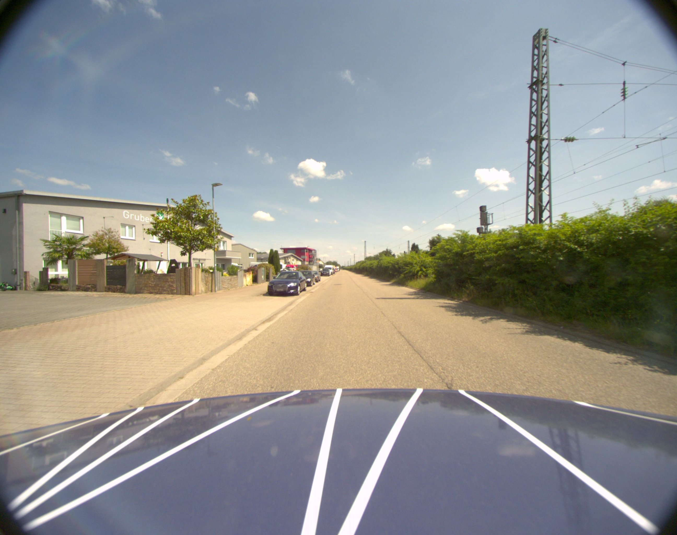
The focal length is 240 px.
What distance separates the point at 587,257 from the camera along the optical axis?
5.54 meters

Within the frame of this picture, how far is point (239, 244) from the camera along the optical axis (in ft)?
187

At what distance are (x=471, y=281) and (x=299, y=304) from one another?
7.93 metres

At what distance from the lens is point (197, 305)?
10.3 meters

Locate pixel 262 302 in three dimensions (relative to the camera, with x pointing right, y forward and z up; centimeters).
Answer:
(-382, 1172, -159)

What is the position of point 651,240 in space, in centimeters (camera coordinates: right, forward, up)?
(559, 426, 52)

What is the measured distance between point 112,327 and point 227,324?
2888mm

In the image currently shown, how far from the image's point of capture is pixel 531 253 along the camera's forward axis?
6.83 meters

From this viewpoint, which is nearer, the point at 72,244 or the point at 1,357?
the point at 1,357

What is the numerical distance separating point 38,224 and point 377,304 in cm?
2193

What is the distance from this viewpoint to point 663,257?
163 inches

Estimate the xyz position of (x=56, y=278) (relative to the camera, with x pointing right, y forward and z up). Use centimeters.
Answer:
(-1957, 1639, -54)

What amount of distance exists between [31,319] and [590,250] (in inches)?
611

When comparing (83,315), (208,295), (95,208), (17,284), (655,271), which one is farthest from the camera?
(95,208)

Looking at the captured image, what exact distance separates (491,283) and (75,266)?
2180 cm

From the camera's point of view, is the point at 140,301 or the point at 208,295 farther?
the point at 208,295

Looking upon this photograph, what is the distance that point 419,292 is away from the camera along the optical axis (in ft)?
47.9

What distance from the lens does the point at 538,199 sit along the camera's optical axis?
957 cm

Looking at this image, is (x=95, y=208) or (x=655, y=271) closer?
(x=655, y=271)

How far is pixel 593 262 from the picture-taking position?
535 cm

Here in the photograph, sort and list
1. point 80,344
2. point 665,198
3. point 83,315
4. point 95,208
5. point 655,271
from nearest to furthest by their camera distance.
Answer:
point 655,271 → point 80,344 → point 83,315 → point 95,208 → point 665,198

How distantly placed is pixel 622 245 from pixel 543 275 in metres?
1.95

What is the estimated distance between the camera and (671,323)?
3.96m
